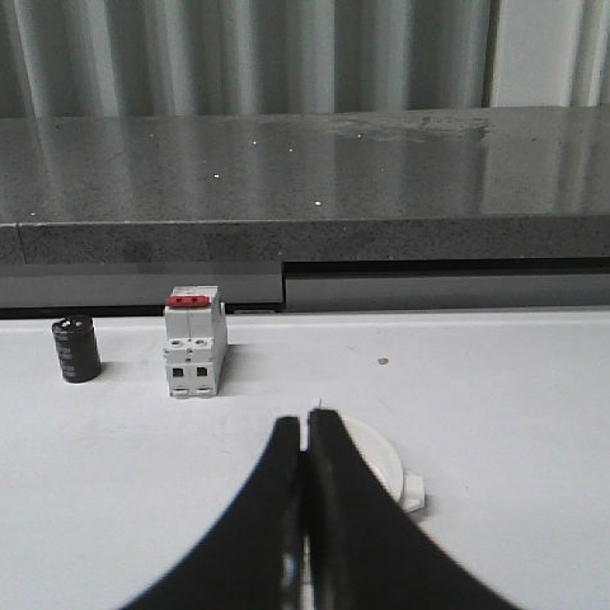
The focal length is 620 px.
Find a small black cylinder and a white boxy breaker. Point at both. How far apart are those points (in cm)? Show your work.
Small black cylinder: pixel (74, 336), depth ≈ 48.2 cm
White boxy breaker: pixel (196, 346), depth ≈ 45.7 cm
Gap across the image ≈ 9.8 cm
Depth gap = 48.2 − 45.7 = 2.5 cm
Straight-line distance = √(gap across the image² + depth gap²) = √(9.8² + 2.5²) = 10.1 cm
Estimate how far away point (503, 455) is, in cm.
40.5
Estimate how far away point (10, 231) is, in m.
0.545
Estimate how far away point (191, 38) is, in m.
1.003
